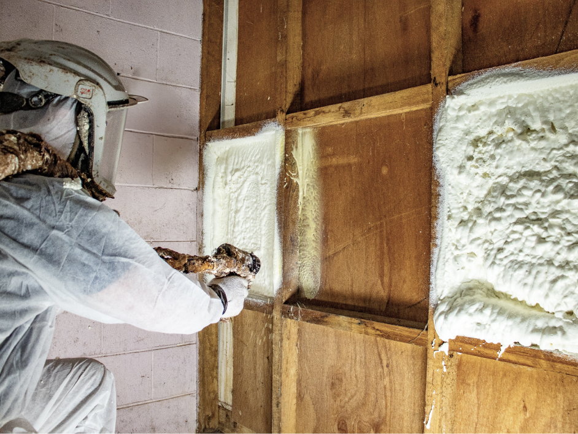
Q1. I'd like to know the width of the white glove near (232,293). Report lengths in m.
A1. 0.11 meters

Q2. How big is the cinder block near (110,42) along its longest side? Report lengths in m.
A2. 0.40 meters

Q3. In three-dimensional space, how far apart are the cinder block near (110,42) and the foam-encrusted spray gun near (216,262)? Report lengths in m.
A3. 0.96 meters

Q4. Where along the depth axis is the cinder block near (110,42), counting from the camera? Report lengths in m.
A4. 1.93 meters

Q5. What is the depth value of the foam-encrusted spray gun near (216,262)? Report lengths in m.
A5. 1.56 meters

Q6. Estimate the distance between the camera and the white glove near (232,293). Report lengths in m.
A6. 1.53 meters

